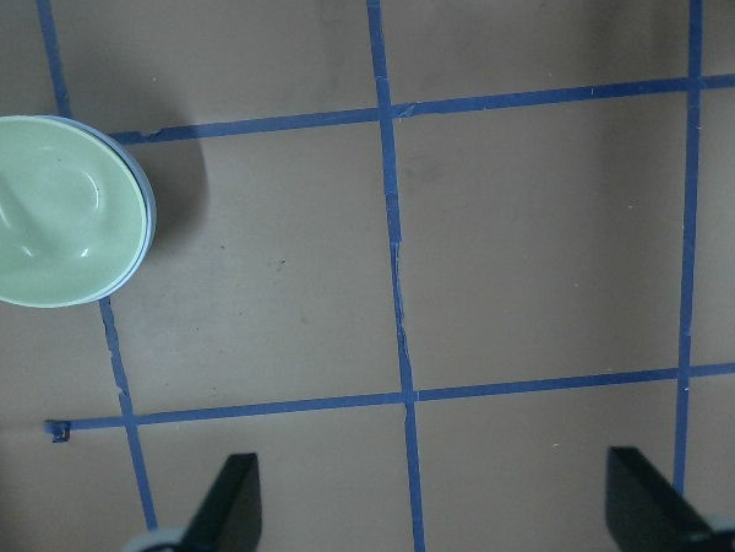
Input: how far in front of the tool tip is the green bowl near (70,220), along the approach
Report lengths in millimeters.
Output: 287 millimetres.
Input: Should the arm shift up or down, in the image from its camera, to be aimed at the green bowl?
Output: Up.
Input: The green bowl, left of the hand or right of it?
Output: Left.
